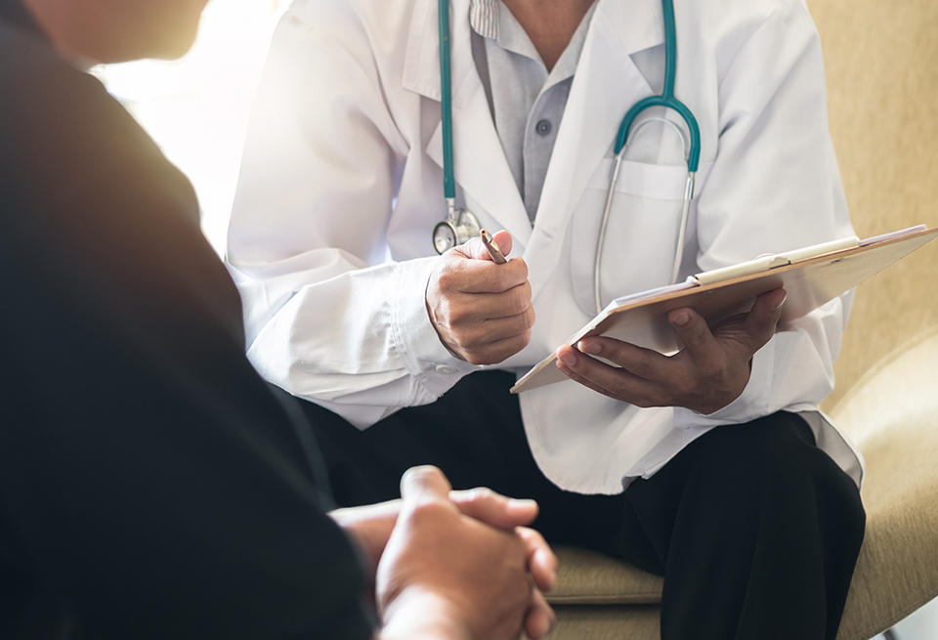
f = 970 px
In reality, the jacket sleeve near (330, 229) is 18.4 centimetres wide.
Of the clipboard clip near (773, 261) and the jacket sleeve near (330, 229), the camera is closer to the clipboard clip.
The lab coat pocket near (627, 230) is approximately 10.7 centimetres in width.
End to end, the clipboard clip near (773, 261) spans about 10.9 centimetres.
